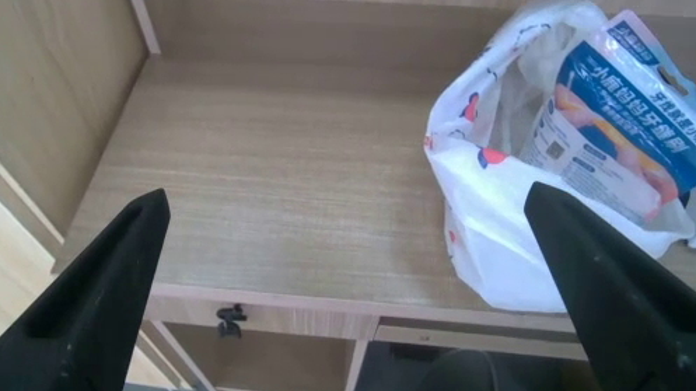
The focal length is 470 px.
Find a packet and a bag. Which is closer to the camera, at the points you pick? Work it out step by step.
Packet: at (633, 138), depth ≈ 35.7 cm
Bag: at (485, 112), depth ≈ 46.3 cm
Compare the depths: 35.7 < 46.3
Closer to the camera: packet
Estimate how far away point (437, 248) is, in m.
0.448
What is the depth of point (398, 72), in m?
0.591
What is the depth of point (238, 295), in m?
0.428
